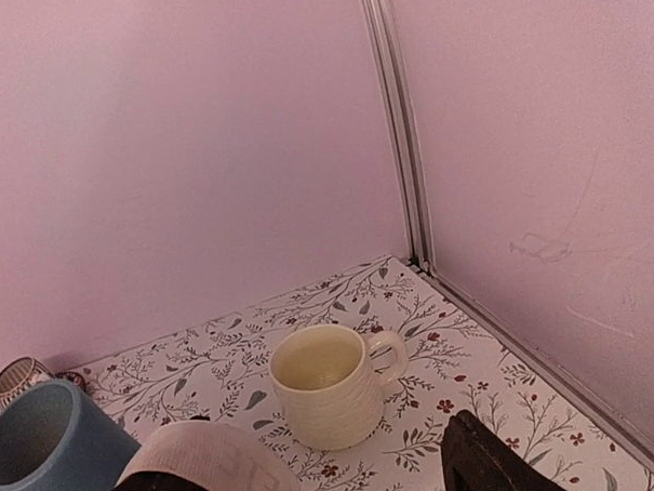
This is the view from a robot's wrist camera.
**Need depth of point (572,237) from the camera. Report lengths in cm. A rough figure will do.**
Roughly 31 cm.

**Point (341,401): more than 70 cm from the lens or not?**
no

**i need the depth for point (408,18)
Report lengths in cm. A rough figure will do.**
That's 42 cm.

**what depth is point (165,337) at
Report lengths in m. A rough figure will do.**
I'd estimate 0.54 m.

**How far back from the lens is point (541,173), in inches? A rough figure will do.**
Approximately 13 in.

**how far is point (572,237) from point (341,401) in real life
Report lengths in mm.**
roughly 272 mm

